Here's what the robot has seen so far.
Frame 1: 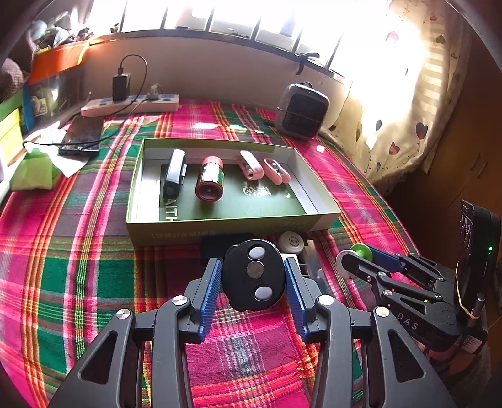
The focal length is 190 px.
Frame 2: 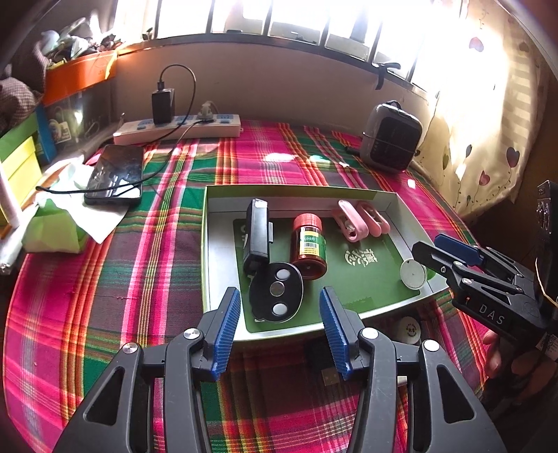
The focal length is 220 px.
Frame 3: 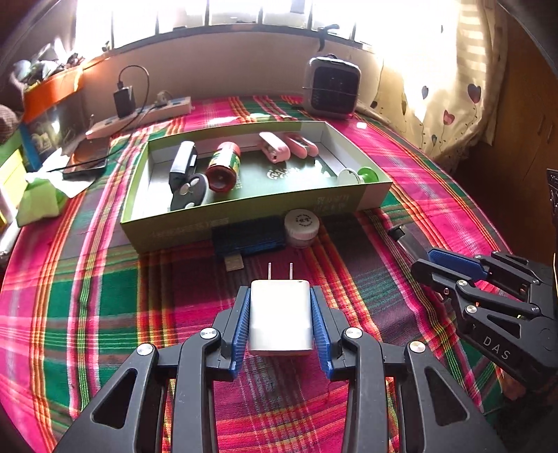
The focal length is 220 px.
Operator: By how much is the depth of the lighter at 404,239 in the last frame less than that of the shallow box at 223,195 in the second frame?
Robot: 1.9 in
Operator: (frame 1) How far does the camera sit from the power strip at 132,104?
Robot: About 12.9 in
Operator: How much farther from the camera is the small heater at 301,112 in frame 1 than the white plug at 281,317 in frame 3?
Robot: 11.8 in
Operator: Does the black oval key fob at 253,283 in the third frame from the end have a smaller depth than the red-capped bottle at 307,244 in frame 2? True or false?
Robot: True
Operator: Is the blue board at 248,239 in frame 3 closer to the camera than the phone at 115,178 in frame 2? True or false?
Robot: True
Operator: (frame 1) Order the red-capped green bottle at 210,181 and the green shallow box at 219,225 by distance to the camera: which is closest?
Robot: The green shallow box
